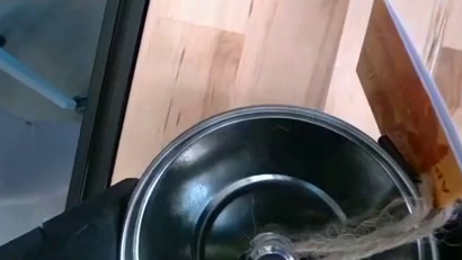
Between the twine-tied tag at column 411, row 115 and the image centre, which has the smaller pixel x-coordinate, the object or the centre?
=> the centre
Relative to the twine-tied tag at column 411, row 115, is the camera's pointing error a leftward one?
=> yes
